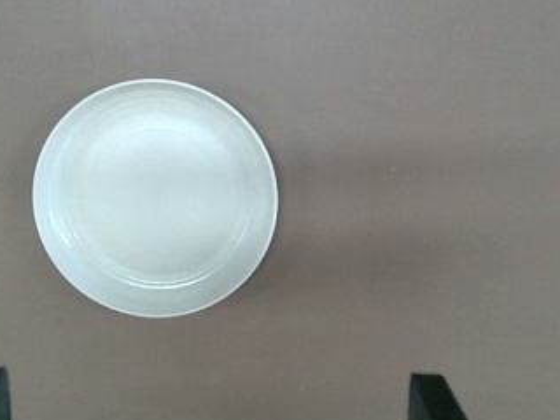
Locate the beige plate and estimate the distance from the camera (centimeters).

(153, 198), 57 centimeters

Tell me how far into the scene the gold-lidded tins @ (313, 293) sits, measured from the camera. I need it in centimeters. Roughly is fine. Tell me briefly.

I'd need a view that shows the gold-lidded tins, and this one doesn't.

